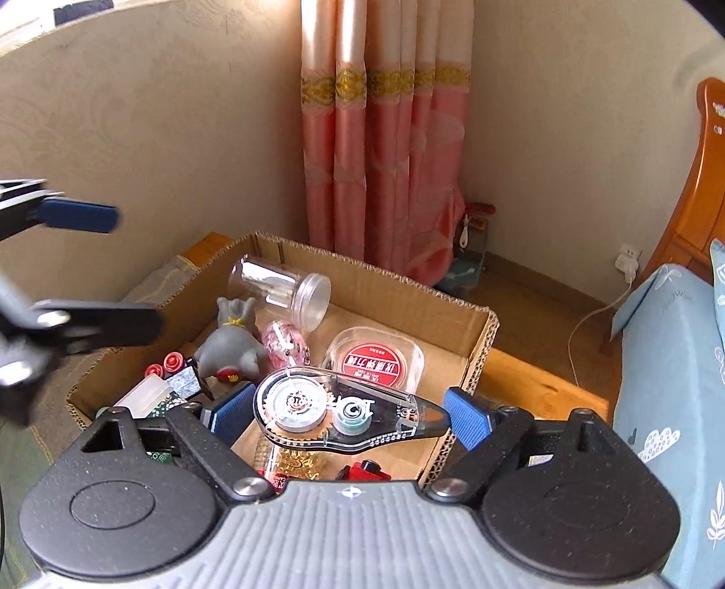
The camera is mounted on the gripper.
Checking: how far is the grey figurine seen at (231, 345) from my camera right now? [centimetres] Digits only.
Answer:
25.3
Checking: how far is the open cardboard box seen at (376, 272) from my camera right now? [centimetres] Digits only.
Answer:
28.6
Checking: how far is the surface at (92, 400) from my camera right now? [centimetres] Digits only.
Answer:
20.9
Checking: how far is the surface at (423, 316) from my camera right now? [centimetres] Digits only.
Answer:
29.1
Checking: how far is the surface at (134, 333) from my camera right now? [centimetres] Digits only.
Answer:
10.9
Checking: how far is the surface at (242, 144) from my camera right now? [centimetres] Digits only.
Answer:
46.8
